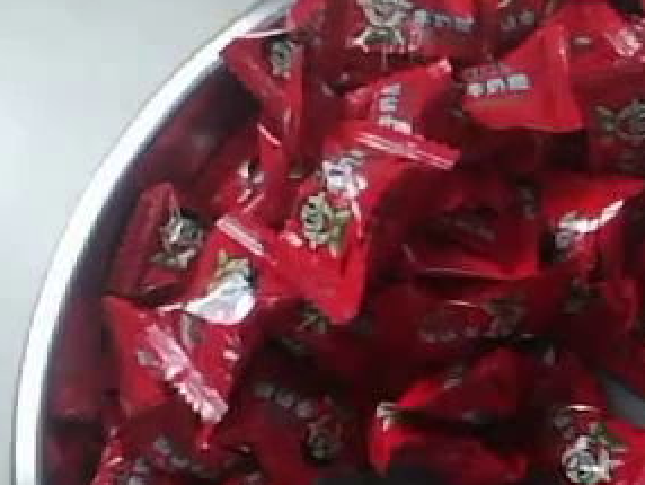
From the camera's point of view, is point (350,66) more than 53 cm away? no
Relative to the camera, is point (7,95) farther off than point (607,174)? yes
Give me the range from the camera to point (161,260). approx. 27.4 cm
Judging from the image, how far is point (37,57) from point (540,23)? approx. 15.9 cm
Does point (37,57) appear closer to the camera than point (540,23) in this picture? no
